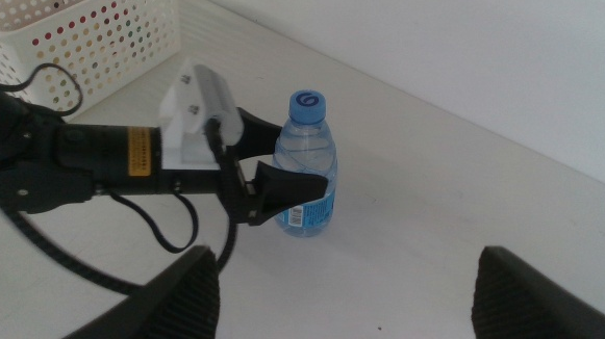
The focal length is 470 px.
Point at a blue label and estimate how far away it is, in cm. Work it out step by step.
Location: (313, 214)
Endpoints: (288, 223), (333, 205)
Apparent size = √((333 - 288)² + (223 - 205)²) = 48 px
Real size ≈ 4.9 cm
Depth = focal length · real size / apparent size = 470 · 4.9 / 48 = 48.0 cm
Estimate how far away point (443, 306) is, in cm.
45.7
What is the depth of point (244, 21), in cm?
83.3
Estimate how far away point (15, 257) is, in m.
0.46
